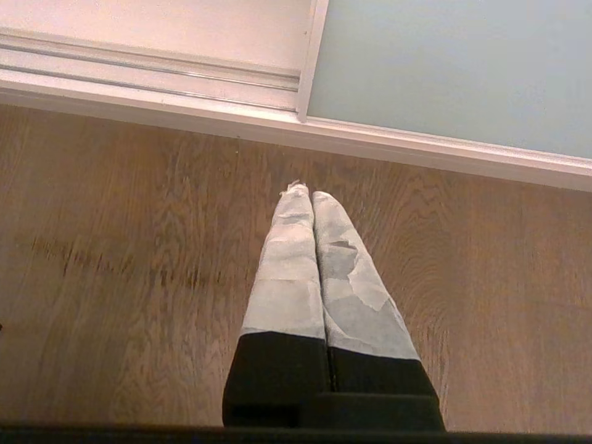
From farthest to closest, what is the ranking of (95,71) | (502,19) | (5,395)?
(95,71) → (5,395) → (502,19)

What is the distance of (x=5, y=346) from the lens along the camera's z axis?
60.8 centimetres

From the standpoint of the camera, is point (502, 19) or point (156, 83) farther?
point (156, 83)

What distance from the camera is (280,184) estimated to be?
0.729m

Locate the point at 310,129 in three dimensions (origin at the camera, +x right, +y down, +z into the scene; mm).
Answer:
(24, -162, 698)

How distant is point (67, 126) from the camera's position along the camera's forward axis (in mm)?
725

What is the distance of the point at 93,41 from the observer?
0.692 meters

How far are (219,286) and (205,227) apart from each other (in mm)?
109

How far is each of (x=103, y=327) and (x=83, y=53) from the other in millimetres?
488

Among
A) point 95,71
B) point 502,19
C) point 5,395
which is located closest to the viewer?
point 502,19

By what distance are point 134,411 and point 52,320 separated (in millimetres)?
203

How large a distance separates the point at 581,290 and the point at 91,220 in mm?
883

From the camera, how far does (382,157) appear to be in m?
0.760

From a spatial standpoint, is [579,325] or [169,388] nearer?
[169,388]

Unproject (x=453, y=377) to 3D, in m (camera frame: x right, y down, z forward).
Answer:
(0.259, 0.258, 0.664)

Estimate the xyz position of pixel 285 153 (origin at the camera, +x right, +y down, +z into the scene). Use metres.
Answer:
(-0.021, -0.128, 0.752)

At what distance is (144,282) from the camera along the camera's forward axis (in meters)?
0.658

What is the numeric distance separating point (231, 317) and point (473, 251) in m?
0.448

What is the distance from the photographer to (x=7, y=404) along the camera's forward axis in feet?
1.919

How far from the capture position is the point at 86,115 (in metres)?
0.734

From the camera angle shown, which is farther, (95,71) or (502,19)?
(95,71)

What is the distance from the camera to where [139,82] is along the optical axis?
27.01 inches

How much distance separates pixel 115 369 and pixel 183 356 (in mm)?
109
